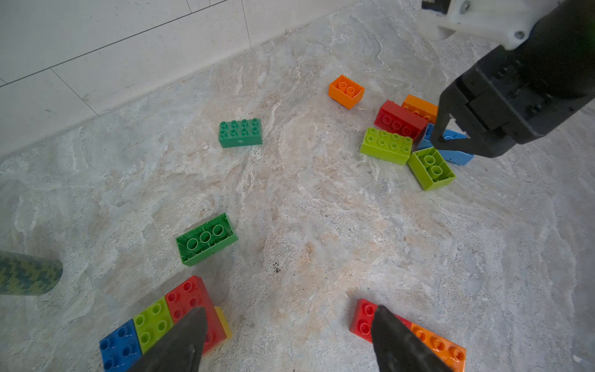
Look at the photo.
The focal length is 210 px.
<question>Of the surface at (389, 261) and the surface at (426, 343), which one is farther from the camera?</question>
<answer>The surface at (389, 261)</answer>
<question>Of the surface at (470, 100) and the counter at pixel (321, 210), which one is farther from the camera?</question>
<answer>The counter at pixel (321, 210)</answer>
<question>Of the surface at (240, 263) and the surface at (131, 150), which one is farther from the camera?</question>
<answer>The surface at (131, 150)</answer>
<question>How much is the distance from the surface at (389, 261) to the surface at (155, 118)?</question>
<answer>41.0 cm</answer>
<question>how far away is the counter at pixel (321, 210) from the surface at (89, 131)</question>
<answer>40.6 cm</answer>
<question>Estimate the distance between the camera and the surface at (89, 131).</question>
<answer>35.1 cm</answer>
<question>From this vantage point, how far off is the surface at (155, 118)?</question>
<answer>35.6 cm</answer>
